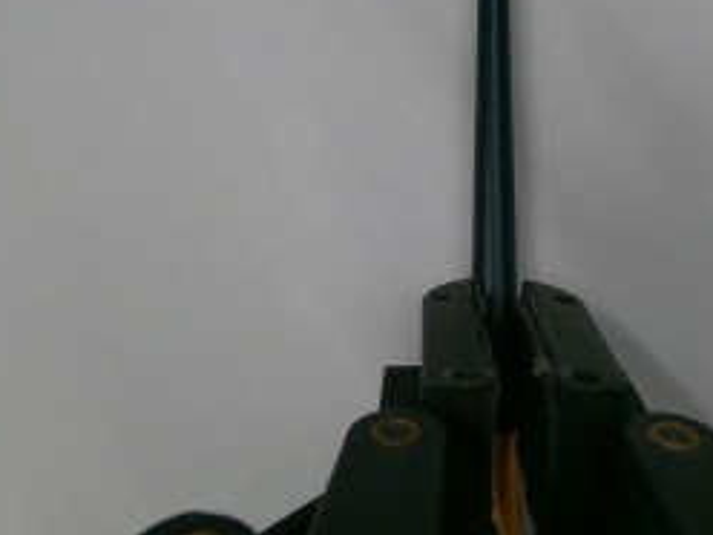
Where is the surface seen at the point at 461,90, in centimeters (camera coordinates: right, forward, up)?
(2.0, 11.9, 3.4)

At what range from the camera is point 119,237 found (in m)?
0.129

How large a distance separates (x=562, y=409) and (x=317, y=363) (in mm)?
54

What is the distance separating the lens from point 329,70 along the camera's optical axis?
126 millimetres

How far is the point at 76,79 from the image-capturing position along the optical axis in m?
0.139

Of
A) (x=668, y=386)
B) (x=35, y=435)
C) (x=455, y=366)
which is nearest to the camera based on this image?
(x=455, y=366)

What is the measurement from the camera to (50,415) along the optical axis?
4.87 inches

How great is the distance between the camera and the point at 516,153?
113mm

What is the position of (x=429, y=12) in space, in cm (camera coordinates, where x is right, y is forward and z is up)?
(1.5, 12.4, 5.1)

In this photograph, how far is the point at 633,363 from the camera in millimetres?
102

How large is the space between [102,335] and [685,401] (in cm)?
10.7

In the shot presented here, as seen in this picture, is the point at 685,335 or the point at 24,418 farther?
the point at 24,418

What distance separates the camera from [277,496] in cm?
11.1

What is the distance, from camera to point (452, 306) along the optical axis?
0.089m

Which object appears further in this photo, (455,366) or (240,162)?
(240,162)

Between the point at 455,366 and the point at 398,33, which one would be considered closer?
the point at 455,366

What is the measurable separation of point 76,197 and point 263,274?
43 millimetres

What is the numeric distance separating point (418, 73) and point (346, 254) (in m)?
0.038

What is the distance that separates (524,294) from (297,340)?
0.144 feet

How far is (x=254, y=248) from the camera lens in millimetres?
122

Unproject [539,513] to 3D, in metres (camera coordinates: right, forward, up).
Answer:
(0.023, 0.074, -0.031)

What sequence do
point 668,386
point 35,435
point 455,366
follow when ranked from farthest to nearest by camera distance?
point 35,435
point 668,386
point 455,366

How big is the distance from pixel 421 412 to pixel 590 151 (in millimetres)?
65
